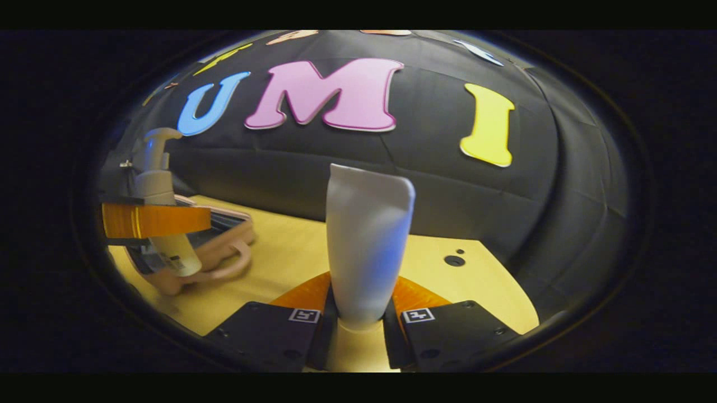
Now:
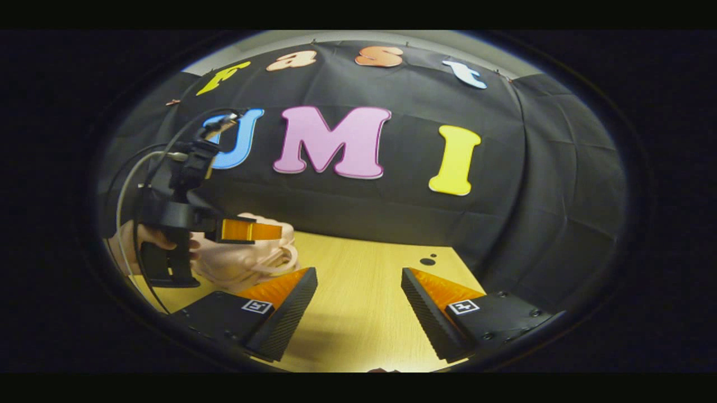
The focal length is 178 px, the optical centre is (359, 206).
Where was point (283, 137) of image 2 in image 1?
[263, 91]
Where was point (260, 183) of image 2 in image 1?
[228, 148]
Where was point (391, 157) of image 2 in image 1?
[405, 107]
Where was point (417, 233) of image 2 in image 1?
[440, 219]
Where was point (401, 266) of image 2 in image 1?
[419, 267]
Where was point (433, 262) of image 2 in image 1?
[462, 261]
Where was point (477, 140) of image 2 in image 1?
[510, 105]
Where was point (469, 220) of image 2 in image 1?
[505, 205]
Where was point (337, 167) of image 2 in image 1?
[328, 116]
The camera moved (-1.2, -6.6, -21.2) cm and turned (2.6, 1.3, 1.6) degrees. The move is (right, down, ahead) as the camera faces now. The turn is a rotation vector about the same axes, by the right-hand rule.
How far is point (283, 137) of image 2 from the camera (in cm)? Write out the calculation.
Match in image 1: (263, 91)
Lens distortion: too large to triangulate
Depth ~ 55.4 cm
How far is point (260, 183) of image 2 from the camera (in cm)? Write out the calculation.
Match in image 1: (228, 148)
Lens distortion: too large to triangulate
Depth ~ 61.2 cm
